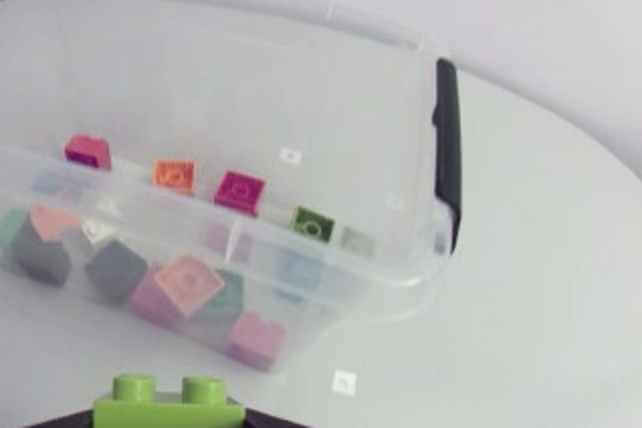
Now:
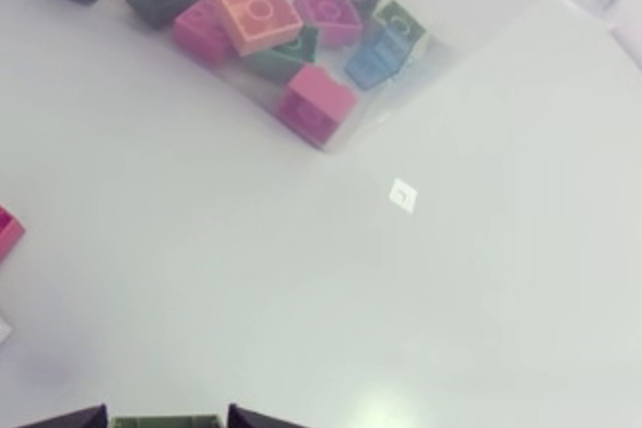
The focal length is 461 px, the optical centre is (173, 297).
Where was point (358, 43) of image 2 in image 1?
[265, 317]
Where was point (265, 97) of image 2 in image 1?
[215, 342]
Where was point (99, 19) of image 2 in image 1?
[71, 297]
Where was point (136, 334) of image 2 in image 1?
out of view
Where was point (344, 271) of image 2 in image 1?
out of view
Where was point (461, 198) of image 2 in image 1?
[396, 360]
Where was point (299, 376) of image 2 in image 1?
out of view
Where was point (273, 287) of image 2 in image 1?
out of view
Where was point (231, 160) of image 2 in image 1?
hidden
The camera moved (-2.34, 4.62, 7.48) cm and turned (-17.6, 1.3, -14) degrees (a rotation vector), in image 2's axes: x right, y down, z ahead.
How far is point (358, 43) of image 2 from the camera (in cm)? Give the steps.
Match in image 1: (265, 317)
Lens distortion: too large to triangulate
Depth ≈ 14.0 cm
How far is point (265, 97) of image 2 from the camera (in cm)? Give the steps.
Match in image 1: (215, 342)
Lens distortion: too large to triangulate
Depth ≈ 21.5 cm
